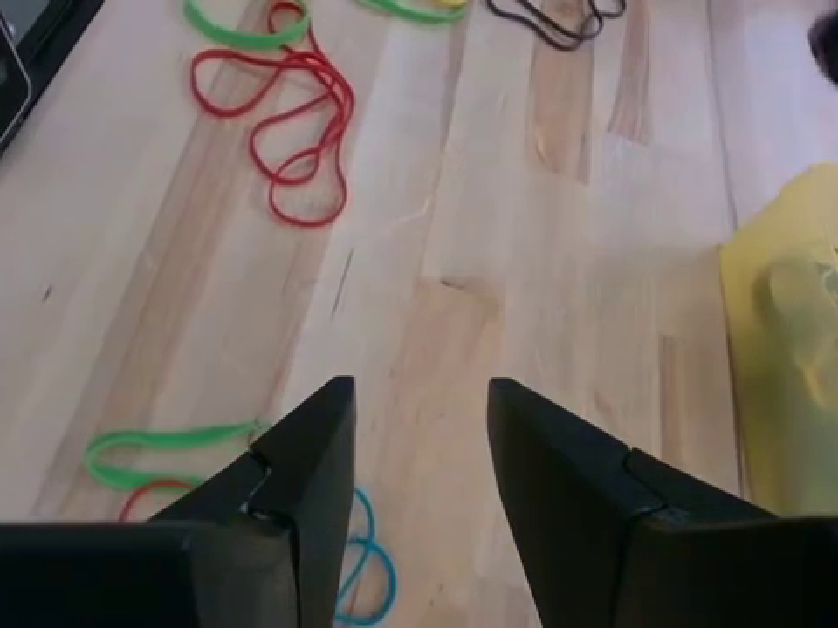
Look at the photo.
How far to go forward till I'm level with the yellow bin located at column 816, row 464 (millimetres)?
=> 107
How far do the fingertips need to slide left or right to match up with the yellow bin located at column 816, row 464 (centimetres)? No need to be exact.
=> right by 17
